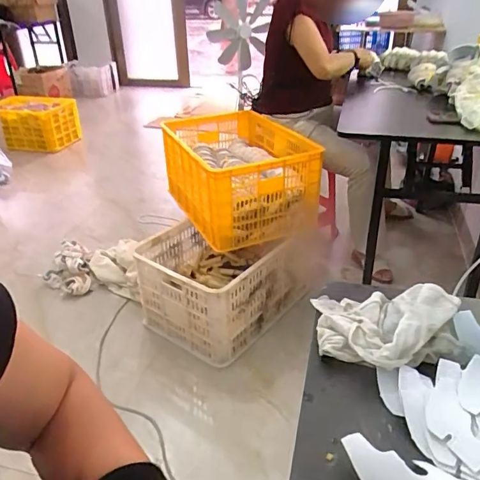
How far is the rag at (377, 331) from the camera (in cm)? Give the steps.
Edge pixels: (316, 329), (457, 311)
Actual size ≈ 16.3 cm
Apparent size = sqrt((457 - 316)^2 + (329 - 311)^2) = 142 px
Focal length ≈ 450 px
Depth = focal length * actual size / apparent size = 450 * 16.3 / 142 = 51.7 cm
